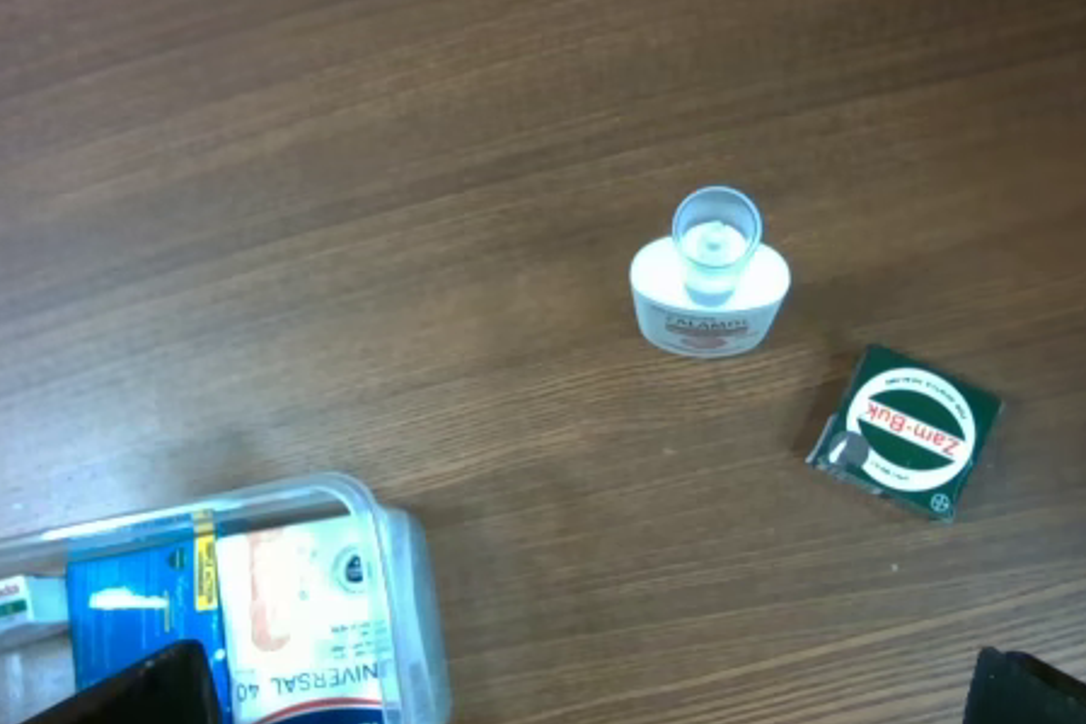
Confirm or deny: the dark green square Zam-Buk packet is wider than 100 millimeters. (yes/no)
No.
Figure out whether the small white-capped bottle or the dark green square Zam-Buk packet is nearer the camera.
small white-capped bottle
